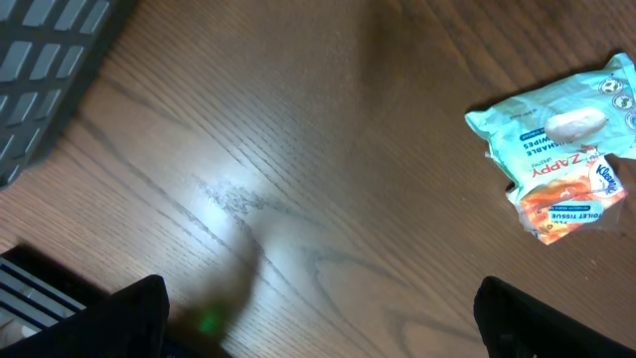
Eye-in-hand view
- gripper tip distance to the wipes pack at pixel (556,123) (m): 0.245
